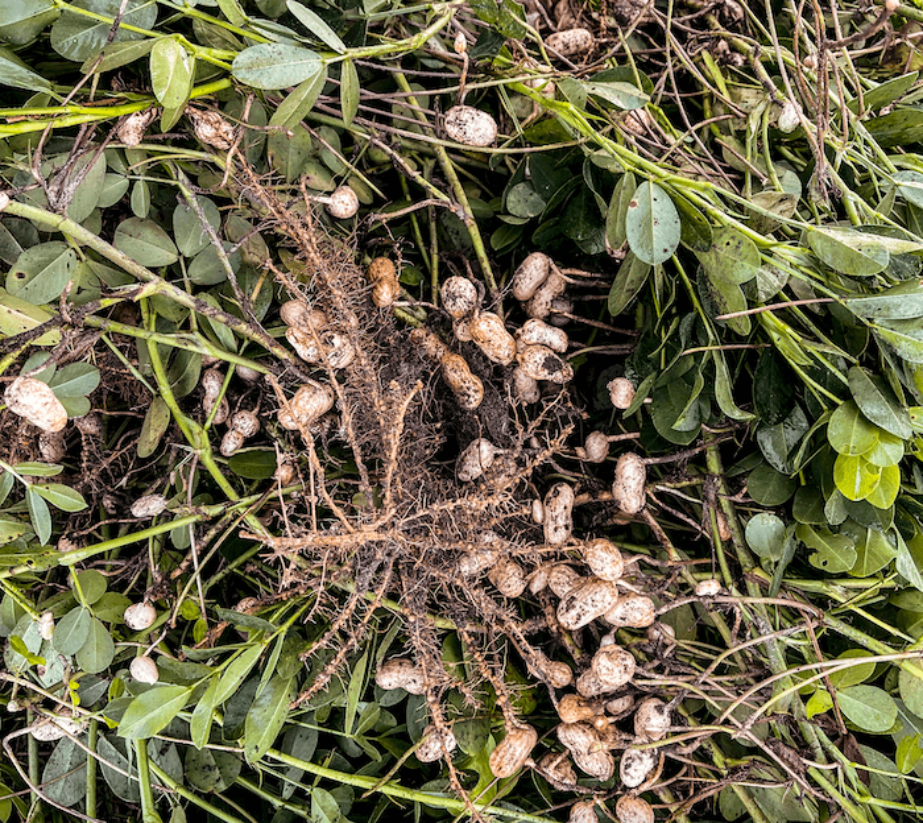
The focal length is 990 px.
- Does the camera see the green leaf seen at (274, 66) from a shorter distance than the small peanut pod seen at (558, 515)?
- Yes
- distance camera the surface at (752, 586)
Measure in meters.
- Roughly 0.542 metres
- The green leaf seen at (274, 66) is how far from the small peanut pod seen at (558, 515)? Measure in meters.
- Roughly 0.268 metres
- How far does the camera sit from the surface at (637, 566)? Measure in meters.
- Roughly 0.551 metres
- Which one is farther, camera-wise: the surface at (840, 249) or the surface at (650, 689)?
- The surface at (650, 689)
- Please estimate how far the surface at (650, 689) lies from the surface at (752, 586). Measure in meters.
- Roughly 0.079 metres
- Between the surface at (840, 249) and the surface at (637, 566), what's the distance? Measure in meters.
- Roughly 0.201 metres
